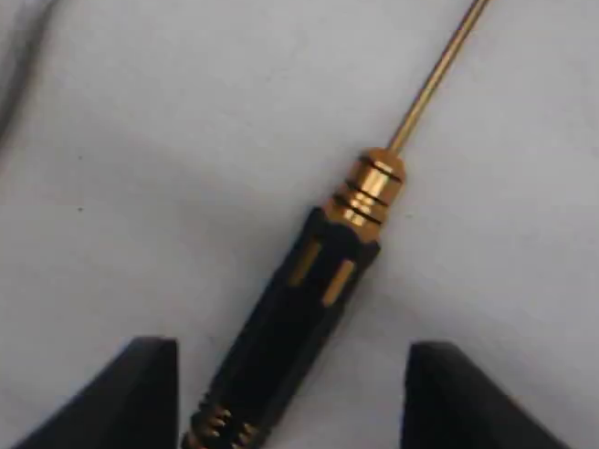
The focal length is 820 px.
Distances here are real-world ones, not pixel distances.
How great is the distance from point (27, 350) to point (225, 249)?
0.057 m

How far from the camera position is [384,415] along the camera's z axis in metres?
0.198

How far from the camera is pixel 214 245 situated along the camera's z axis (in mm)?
199

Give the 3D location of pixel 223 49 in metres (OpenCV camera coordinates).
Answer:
(-0.018, -0.042, 0.195)

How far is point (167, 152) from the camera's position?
19.8cm

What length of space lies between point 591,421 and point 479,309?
0.036 metres

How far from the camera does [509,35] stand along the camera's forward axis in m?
0.189

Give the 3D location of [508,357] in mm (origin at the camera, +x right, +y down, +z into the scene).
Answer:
(49, 31, 195)

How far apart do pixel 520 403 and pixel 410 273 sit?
0.132ft

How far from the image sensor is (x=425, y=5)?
0.623ft

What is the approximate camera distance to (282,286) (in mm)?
182

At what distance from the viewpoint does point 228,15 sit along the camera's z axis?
194mm

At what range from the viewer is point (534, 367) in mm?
195

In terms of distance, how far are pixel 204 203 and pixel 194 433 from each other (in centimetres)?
5.4

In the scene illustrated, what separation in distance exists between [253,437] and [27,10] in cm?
11.1

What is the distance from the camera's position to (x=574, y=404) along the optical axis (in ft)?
0.638

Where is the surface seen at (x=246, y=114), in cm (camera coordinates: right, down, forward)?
(-1.3, -2.6, 19.6)

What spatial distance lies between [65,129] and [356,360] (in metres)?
0.091
